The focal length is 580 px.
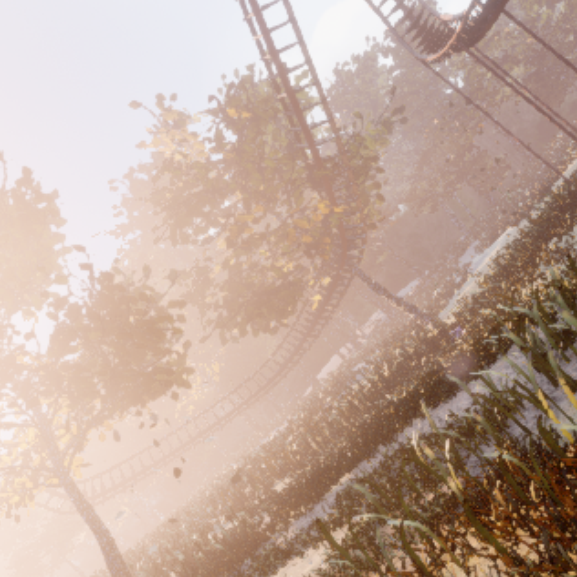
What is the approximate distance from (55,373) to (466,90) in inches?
2940

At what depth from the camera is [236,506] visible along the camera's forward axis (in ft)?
82.6

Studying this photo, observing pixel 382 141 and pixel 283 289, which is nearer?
pixel 283 289

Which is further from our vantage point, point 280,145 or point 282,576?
point 280,145

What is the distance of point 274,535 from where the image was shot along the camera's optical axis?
1476 centimetres

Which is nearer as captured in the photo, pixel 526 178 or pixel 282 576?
pixel 282 576

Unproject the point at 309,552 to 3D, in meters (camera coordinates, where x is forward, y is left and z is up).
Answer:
(10.63, -0.40, -5.13)

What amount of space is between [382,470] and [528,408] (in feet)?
12.9

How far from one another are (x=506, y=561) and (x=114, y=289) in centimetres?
1531

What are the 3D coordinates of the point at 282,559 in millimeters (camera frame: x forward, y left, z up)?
(11401, 137, -5651)

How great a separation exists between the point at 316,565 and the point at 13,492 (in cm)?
1469

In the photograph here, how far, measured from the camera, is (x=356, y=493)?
11.1 meters

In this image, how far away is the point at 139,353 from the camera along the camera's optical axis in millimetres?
18985

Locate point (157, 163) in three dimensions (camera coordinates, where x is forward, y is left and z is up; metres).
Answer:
(81.51, 17.02, 15.65)

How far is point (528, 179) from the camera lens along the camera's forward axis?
6995 cm

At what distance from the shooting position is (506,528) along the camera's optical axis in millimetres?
5377

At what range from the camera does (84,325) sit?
1784cm

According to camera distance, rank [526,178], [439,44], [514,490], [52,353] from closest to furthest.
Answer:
[514,490] < [52,353] < [439,44] < [526,178]

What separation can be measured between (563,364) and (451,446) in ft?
7.22

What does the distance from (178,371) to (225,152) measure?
52.4ft

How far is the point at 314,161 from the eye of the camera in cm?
3104

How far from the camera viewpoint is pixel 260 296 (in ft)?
110

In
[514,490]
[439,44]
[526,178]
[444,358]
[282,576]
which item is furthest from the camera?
[526,178]
